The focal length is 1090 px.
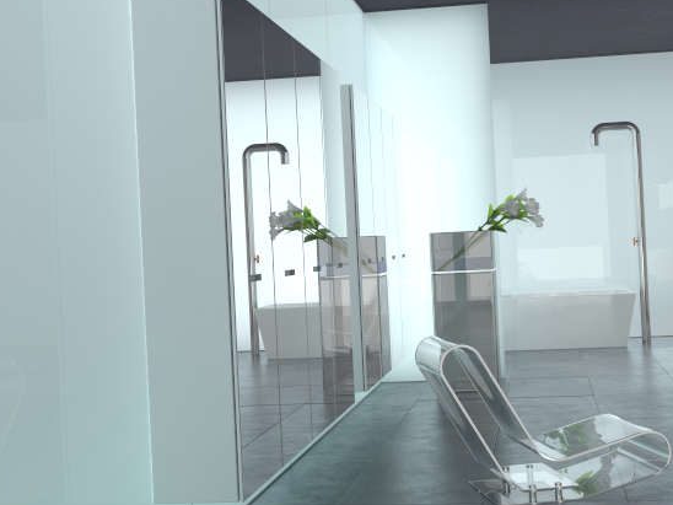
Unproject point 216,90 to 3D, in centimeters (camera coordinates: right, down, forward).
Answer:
(-50, -69, 463)

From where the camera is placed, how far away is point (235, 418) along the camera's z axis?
4651 mm

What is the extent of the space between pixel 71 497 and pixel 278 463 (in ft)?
4.77

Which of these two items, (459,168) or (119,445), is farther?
(459,168)

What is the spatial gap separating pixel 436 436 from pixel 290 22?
315 cm

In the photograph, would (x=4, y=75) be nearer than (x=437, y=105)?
Yes

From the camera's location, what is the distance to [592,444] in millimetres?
5839

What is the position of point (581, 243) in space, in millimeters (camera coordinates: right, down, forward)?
(3282, -115, 14420)

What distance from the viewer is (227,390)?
464cm

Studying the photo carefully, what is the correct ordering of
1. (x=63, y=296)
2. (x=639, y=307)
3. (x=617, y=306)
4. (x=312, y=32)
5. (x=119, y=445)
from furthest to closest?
(x=639, y=307) → (x=617, y=306) → (x=312, y=32) → (x=119, y=445) → (x=63, y=296)

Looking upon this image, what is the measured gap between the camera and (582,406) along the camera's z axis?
350 inches

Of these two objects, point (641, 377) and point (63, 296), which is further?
point (641, 377)

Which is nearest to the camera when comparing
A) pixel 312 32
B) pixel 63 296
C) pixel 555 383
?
pixel 63 296

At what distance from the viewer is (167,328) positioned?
4.69 meters

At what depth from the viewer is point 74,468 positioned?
3.97 meters

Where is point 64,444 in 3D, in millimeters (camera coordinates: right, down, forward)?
(-951, 671, 3900)

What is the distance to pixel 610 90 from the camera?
14318 millimetres

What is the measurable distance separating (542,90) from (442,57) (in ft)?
13.0

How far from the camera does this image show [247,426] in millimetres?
4738

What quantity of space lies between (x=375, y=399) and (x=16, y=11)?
6.74m

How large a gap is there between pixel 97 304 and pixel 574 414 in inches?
205

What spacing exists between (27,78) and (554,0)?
8.07 metres

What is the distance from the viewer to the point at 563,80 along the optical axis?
47.4 ft
